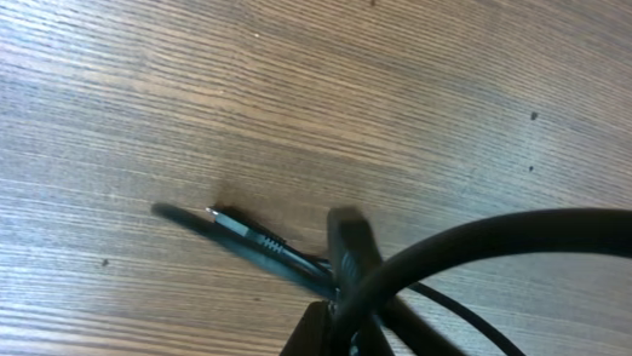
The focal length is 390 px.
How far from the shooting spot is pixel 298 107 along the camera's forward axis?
21.0 centimetres

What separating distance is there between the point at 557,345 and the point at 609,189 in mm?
131

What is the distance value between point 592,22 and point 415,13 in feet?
0.367

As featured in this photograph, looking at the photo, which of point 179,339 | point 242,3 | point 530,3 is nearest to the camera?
point 242,3

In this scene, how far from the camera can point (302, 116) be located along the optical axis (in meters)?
0.212

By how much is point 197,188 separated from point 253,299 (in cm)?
7.7

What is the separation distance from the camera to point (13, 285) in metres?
0.215

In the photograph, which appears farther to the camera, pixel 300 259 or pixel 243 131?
pixel 300 259

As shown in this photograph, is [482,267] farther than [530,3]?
Yes

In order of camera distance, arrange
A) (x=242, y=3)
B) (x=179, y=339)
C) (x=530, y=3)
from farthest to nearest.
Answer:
(x=179, y=339), (x=530, y=3), (x=242, y=3)

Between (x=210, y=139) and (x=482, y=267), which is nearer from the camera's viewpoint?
(x=210, y=139)

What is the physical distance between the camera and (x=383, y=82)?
213 mm

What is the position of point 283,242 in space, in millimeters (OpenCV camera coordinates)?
(-18, 38, 231)

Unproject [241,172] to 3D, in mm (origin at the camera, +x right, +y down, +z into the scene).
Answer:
(-40, -3, 215)

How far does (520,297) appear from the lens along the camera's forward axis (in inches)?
10.74

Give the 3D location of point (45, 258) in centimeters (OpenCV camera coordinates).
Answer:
(-14.1, 4.2, 21.3)

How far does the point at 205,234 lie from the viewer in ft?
0.731

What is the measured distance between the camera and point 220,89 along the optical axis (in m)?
0.202

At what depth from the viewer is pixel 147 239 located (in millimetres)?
218

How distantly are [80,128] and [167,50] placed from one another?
0.057m

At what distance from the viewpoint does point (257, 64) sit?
201 millimetres

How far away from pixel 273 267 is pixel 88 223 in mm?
100

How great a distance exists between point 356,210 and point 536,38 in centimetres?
14.5
